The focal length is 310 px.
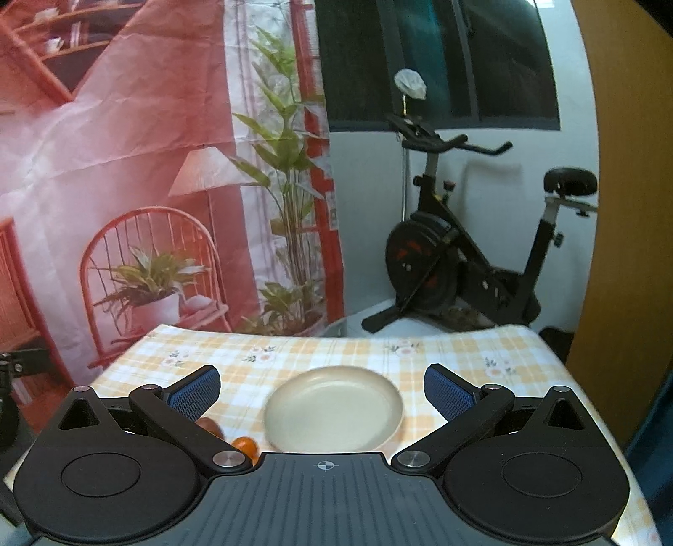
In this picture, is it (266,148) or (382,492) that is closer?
(382,492)

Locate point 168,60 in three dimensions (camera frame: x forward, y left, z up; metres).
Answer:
(0.598, 0.417, 0.633)

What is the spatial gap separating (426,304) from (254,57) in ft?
4.329

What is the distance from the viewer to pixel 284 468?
0.174 feet

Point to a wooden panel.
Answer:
(622, 251)

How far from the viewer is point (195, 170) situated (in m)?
0.763

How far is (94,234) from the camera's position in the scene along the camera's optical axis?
61.3 centimetres

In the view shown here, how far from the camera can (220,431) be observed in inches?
14.41

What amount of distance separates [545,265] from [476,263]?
0.460m

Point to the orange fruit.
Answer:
(245,446)

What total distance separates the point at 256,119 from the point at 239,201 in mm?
268

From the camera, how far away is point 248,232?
933mm

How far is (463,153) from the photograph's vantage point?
134.2cm

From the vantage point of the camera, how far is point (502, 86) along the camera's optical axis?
1104 millimetres

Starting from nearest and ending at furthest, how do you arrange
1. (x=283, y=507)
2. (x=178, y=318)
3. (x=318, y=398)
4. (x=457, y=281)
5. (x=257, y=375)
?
(x=283, y=507), (x=318, y=398), (x=257, y=375), (x=178, y=318), (x=457, y=281)

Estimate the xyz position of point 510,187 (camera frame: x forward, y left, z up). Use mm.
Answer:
(1187, -855, 483)

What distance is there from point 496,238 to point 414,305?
1.807ft

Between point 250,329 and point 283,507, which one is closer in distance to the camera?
point 283,507

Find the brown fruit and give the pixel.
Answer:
(210,426)

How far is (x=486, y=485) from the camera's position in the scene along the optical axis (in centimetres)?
4.3
